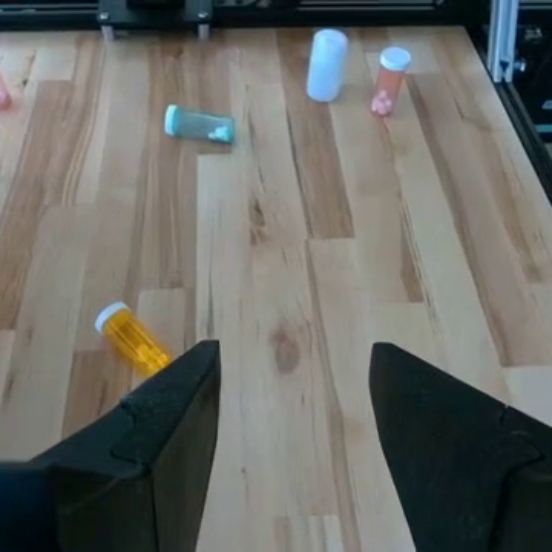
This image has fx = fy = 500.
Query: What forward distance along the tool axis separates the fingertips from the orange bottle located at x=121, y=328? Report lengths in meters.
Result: It's 0.214 meters.
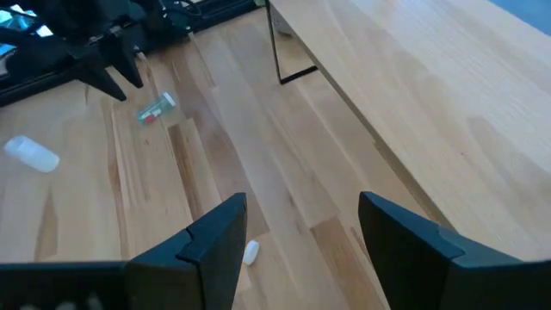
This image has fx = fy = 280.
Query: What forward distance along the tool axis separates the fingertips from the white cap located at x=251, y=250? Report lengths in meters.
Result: It's 0.170 meters.
